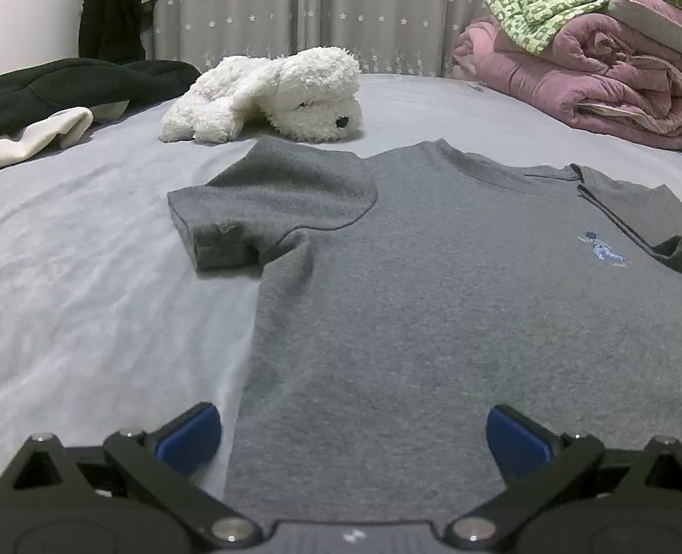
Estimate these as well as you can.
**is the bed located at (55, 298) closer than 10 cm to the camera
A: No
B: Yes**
A

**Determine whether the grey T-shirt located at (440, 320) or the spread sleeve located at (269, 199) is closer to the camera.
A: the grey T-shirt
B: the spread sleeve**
A

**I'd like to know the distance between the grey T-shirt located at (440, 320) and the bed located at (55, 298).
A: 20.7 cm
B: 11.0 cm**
A

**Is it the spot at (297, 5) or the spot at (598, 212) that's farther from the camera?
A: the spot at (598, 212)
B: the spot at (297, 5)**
B

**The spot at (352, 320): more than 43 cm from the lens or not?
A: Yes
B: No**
B

